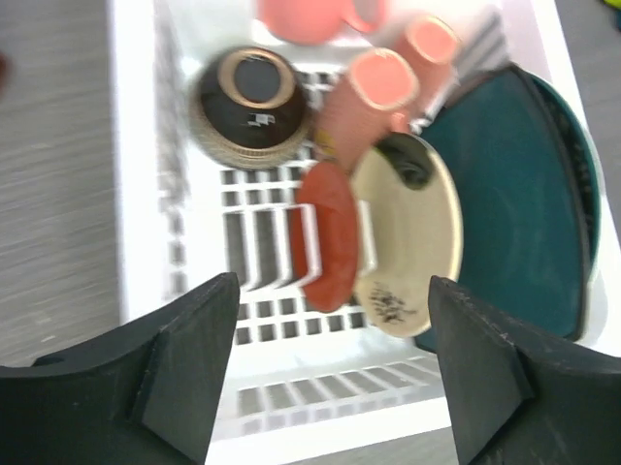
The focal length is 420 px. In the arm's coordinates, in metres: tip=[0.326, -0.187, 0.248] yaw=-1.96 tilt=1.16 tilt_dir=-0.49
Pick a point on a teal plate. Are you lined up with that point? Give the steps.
Teal plate: at (495, 138)
Spot straight below the gripper: (275, 324)
Offset right in the image ≈ 0.126 m
Offset up in the image ≈ 0.112 m
Image right, in the arm's axes = (cos(yaw), sin(yaw)) = (cos(-1.96), sin(-1.96)) = (-0.379, -0.925)
Image up, in the arm's axes = (-sin(yaw), cos(yaw)) = (0.925, -0.379)
Move = offset right × image right + offset up × image up = 0.126 × (-0.379, -0.925) + 0.112 × (0.925, -0.379) = (0.056, -0.159) m
Target = tip + move = (0.326, -0.187) + (0.056, -0.159) = (0.382, -0.346) m
Length of the move = √(0.056² + (-0.159)²) = 0.169 m
Lined up (within 0.02 m)? 0.169 ≥ 0.02, so no
